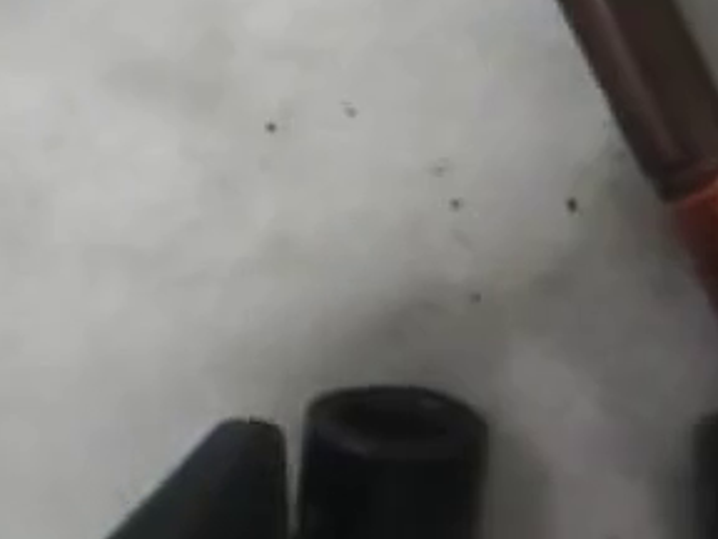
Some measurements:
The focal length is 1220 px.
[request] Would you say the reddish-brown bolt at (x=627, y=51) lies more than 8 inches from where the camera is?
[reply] No.
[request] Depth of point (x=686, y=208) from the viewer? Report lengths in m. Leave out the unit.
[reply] 0.106
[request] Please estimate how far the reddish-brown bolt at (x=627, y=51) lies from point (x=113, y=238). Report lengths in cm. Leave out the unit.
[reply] 6.3
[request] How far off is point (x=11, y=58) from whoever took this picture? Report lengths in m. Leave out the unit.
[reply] 0.138
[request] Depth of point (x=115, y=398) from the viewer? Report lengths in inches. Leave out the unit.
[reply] 5.6
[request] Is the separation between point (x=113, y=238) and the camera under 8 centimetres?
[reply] No.
